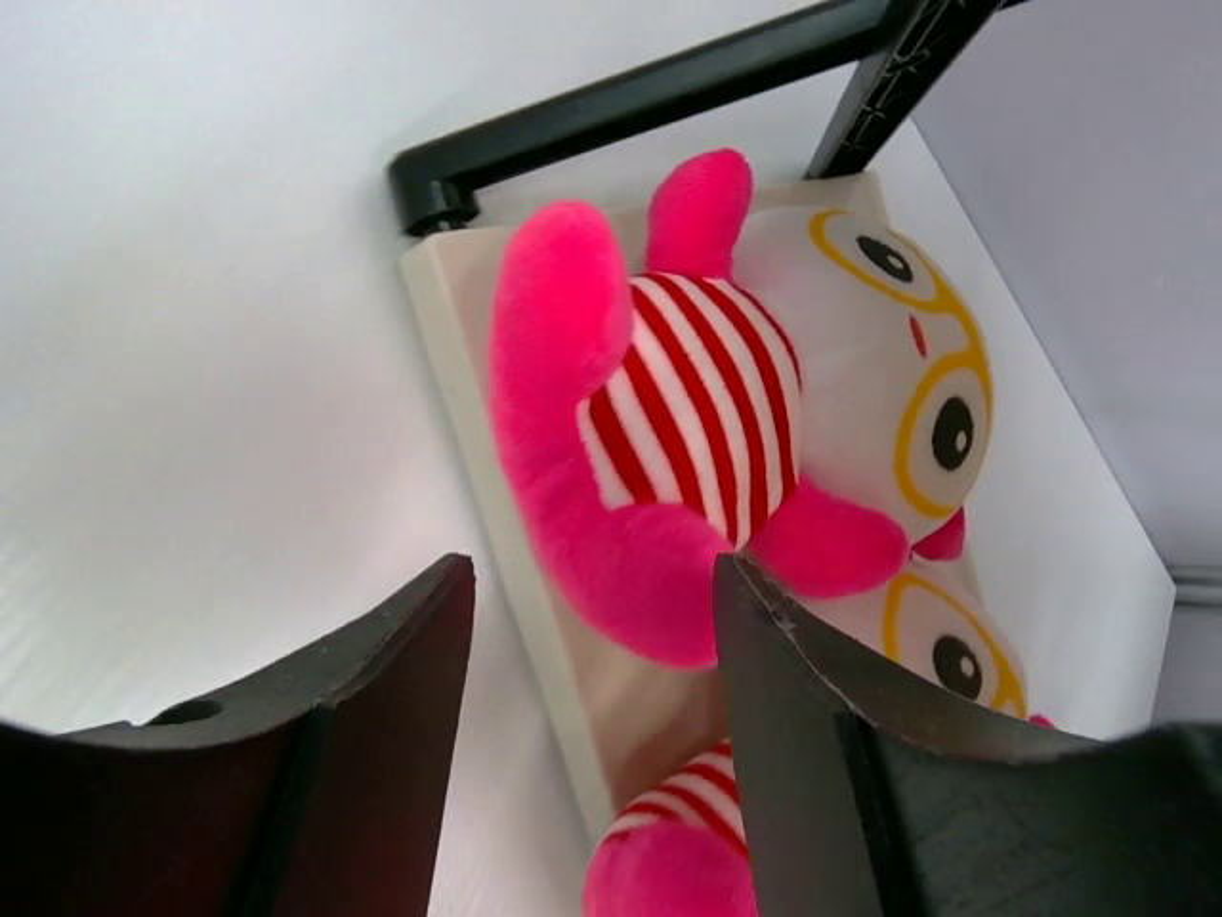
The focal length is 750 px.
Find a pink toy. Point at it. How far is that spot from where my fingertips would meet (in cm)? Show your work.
Where the fingertips would meet: pixel (592, 566), depth ≈ 14.9 cm
Pink toy: pixel (722, 400), depth ≈ 19.3 cm
Ahead = object depth - fingertip depth = 19.3 - 14.9 = 4.4 cm
Right of the fingertips ≈ 3.2 cm
Down from the fingertips ≈ -3.7 cm
Total distance = √(ahead² + right² + down²) = √(4.4² + 3.2² + (-3.7)²) = 6.6 cm
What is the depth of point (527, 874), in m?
0.25
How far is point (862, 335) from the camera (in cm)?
21.3
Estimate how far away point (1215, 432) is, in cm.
50.0
